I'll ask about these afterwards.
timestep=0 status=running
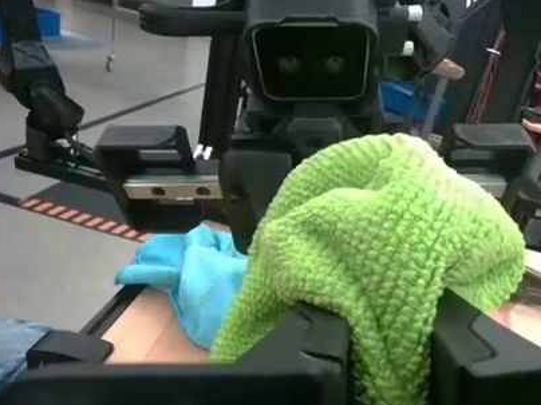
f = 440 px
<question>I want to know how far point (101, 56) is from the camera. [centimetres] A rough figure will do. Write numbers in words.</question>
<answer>four hundred forty-six centimetres</answer>
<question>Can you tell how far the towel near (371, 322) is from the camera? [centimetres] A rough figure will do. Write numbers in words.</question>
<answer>seven centimetres</answer>
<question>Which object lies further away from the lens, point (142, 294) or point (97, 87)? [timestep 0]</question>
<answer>point (97, 87)</answer>
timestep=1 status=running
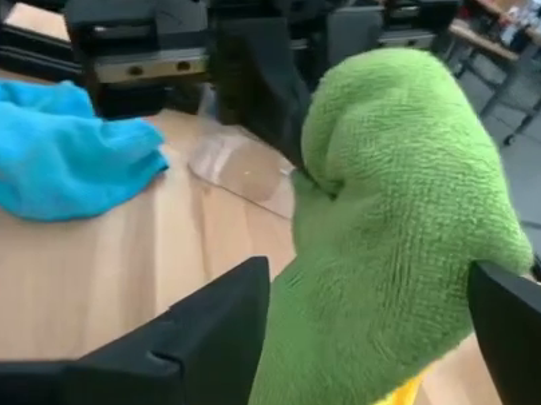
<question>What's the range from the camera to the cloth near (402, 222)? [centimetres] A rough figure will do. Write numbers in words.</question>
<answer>eleven centimetres</answer>
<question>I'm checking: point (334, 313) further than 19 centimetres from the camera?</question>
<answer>no</answer>
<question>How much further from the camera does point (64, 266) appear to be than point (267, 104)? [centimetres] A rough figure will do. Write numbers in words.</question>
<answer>eighteen centimetres</answer>
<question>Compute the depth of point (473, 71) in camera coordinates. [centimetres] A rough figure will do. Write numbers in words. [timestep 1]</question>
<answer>three hundred eighty centimetres</answer>
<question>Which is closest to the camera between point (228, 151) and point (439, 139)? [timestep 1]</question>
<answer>point (439, 139)</answer>
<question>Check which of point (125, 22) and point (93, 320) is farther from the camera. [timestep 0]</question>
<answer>point (125, 22)</answer>
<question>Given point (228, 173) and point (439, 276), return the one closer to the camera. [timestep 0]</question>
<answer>point (439, 276)</answer>
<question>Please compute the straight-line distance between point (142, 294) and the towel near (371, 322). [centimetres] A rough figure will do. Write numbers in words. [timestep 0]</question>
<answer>forty-two centimetres</answer>
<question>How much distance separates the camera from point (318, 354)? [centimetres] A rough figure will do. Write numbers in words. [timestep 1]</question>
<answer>twelve centimetres</answer>
